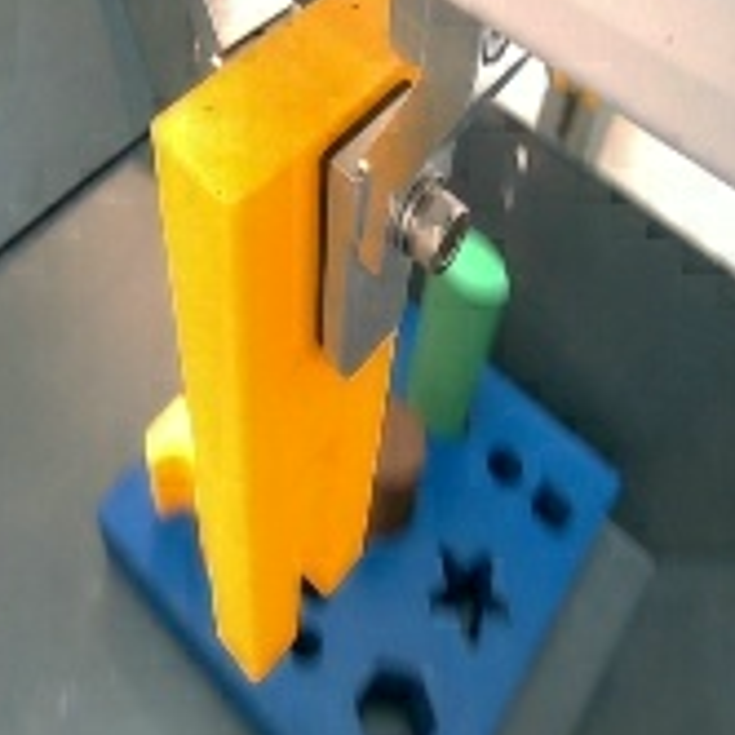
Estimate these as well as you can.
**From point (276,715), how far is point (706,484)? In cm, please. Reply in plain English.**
I'd say 28.0 cm.

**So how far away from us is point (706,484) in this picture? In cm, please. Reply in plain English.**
The camera is 44.4 cm from point (706,484).

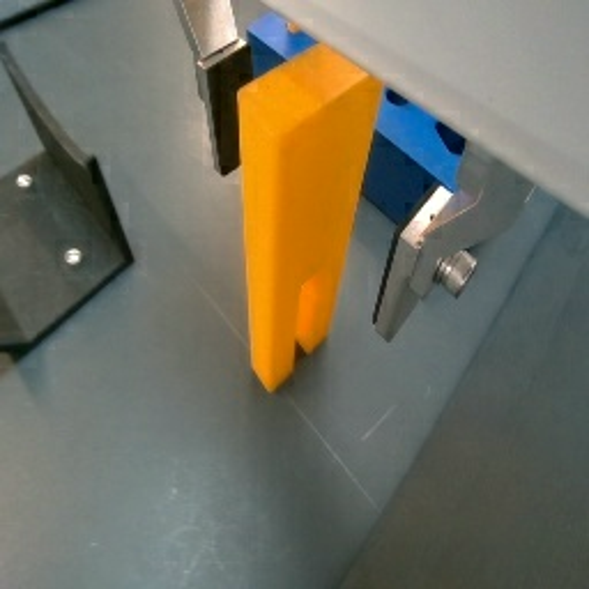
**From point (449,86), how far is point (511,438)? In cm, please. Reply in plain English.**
I'd say 16.9 cm.

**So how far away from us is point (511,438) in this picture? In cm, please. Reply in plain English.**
The camera is 18.5 cm from point (511,438).

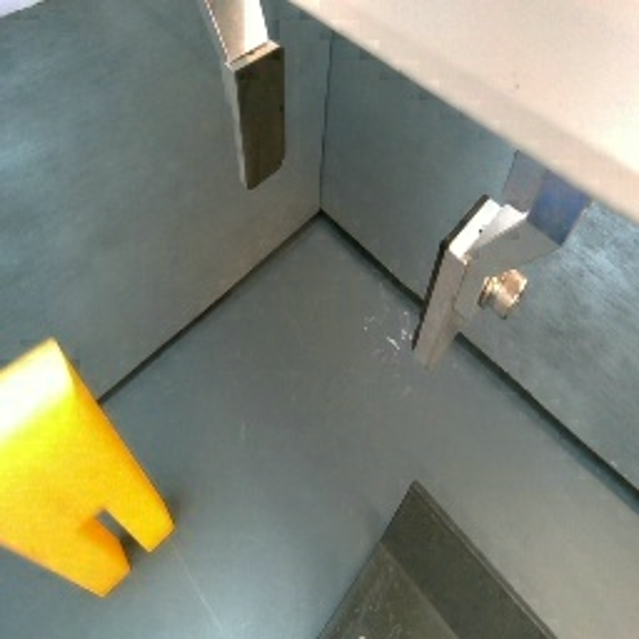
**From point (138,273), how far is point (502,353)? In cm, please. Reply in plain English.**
I'd say 30.5 cm.

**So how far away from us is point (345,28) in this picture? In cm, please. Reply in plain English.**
The camera is 8.0 cm from point (345,28).

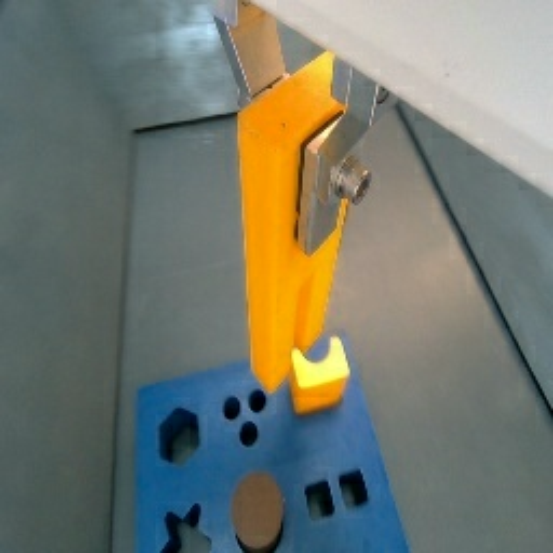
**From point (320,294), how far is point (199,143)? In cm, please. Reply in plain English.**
I'd say 46.9 cm.

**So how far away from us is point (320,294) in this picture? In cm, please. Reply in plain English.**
The camera is 19.7 cm from point (320,294).

